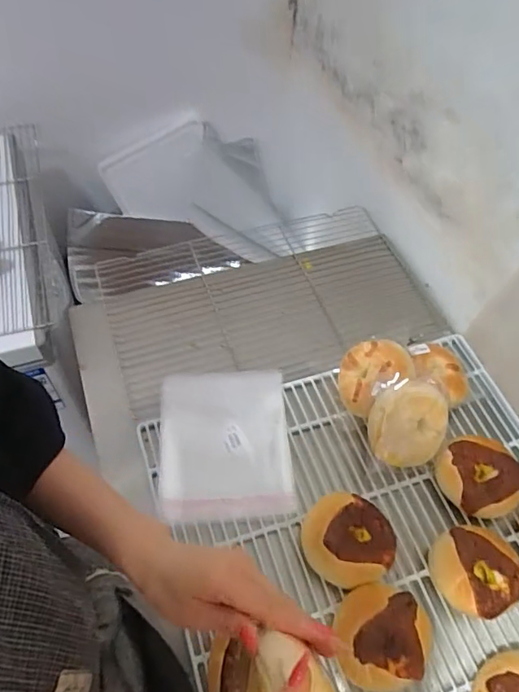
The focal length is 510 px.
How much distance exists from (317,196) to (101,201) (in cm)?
48.3

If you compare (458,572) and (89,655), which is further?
(458,572)

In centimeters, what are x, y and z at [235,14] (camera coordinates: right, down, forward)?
(-4.2, -58.3, 90.1)

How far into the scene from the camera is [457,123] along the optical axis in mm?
712

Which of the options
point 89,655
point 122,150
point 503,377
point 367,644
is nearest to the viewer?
point 89,655

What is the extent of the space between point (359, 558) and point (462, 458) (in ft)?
0.61

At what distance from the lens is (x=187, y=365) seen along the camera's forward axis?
0.77 metres

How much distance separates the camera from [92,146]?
1064mm

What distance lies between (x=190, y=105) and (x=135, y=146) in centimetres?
14.8

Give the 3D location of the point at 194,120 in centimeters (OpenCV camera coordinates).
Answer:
(-13.8, -48.2, 109.5)

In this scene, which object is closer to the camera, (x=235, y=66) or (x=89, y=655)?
(x=89, y=655)

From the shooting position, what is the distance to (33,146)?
3.113 ft

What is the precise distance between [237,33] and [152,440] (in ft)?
2.49

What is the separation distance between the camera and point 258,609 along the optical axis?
0.33 meters

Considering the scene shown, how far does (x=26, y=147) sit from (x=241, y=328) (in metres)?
0.53

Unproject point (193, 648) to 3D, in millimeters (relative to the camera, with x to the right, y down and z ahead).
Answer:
(-73, 334, 567)

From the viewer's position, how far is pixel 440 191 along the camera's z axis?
77.4cm

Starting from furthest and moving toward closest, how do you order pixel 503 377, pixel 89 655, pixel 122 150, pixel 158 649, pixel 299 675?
pixel 122 150 → pixel 503 377 → pixel 158 649 → pixel 89 655 → pixel 299 675

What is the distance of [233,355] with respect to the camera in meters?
0.79

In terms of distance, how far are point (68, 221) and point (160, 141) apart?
275mm

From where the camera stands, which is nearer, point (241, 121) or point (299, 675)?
point (299, 675)

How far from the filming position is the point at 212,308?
0.84 metres

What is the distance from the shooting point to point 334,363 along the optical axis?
0.77 metres
